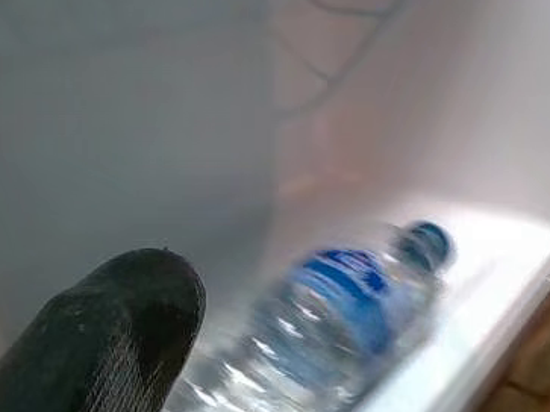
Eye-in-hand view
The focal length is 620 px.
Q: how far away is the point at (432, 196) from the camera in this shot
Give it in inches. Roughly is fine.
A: Its depth is about 17 inches.
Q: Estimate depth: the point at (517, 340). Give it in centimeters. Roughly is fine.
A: Depth: 31 centimeters.
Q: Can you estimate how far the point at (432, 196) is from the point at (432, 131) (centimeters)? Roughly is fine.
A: About 5 centimeters, straight-line.
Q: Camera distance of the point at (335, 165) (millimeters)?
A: Roughly 467 millimeters from the viewpoint.
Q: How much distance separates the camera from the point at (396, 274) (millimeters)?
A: About 276 millimeters from the camera.
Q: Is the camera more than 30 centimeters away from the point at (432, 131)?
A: yes
